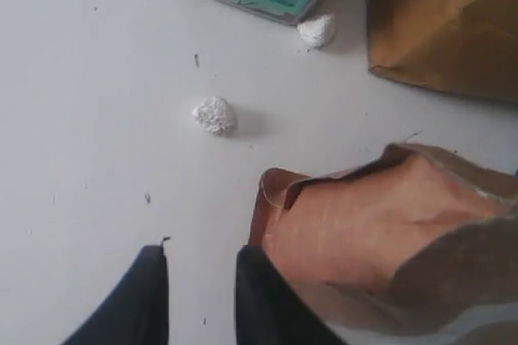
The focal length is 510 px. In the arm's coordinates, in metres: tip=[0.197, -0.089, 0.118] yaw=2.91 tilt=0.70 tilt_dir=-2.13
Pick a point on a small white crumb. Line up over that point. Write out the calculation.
Small white crumb: pixel (214, 114)
Spot straight below the gripper: (134, 291)
Error right in the picture ≈ 0.033 m
Error up in the picture ≈ 0.081 m
Picture right, in the arm's axes = (cos(yaw), sin(yaw)) = (cos(2.91), sin(2.91)) = (-0.973, 0.230)
Picture up, in the arm's axes = (-sin(yaw), cos(yaw)) = (-0.230, -0.973)
Move = error right × picture right + error up × picture up = 0.033 × (-0.973, 0.230) + 0.081 × (-0.230, -0.973) = (-0.051, -0.071) m
New position = tip + move = (0.197, -0.089) + (-0.051, -0.071) = (0.146, -0.160) m
Length of the move = √((-0.051)² + (-0.071)²) = 0.087 m
Lined up before moving (within 0.02 m)? 0.087 ≥ 0.02, so no
